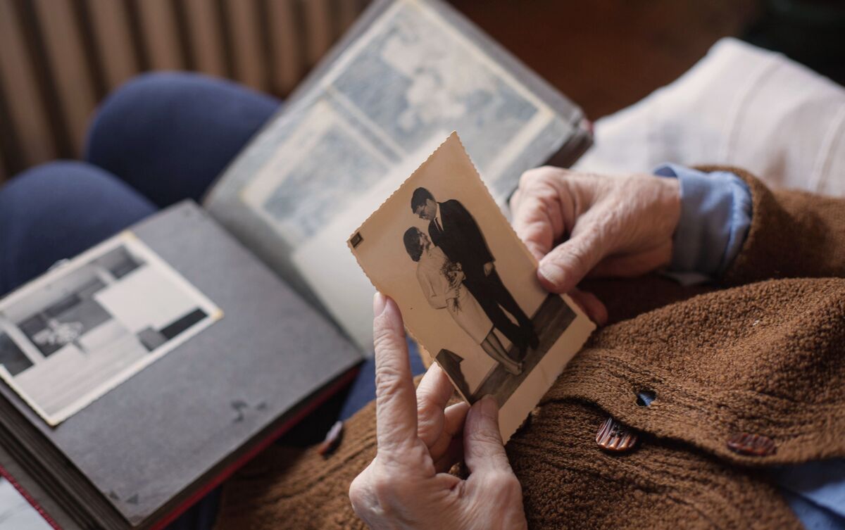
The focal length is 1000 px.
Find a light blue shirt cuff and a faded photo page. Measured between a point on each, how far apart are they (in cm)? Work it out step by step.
Light blue shirt cuff: pixel (708, 220), depth ≈ 58.9 cm
Faded photo page: pixel (470, 287), depth ≈ 49.7 cm
Difference across the image ≈ 15.0 cm
Depth difference = 58.9 - 49.7 = 9.2 cm
Straight-line distance = √(difference across the image² + depth difference²) = √(15.0² + 9.2²) = 17.6 cm
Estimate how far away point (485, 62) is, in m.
0.690
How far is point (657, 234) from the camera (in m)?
0.596
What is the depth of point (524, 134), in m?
0.660
